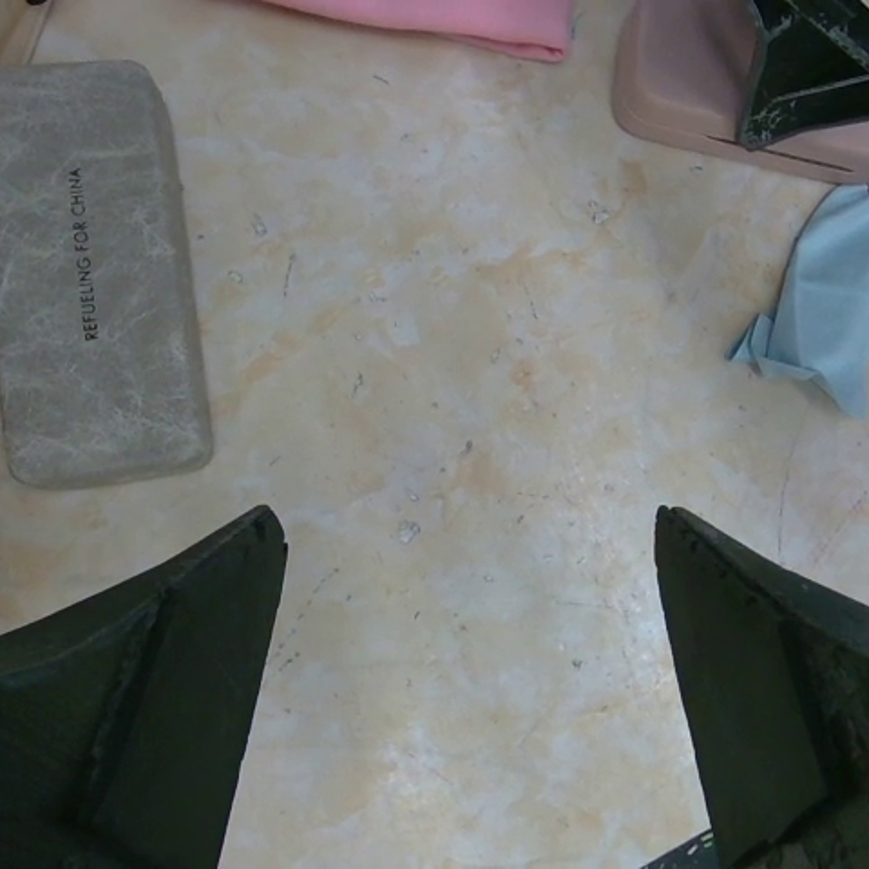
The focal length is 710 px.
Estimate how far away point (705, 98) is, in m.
0.317
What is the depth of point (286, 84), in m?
0.316
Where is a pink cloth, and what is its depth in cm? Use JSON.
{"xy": [522, 28], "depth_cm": 32.0}
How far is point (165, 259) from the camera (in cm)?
26.1
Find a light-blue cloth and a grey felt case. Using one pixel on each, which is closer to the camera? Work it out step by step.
Light-blue cloth: at (857, 248), depth ≈ 34.3 cm
Grey felt case: at (87, 261), depth ≈ 25.6 cm
Comparison: 25.6 < 34.3
Closer to the camera: grey felt case
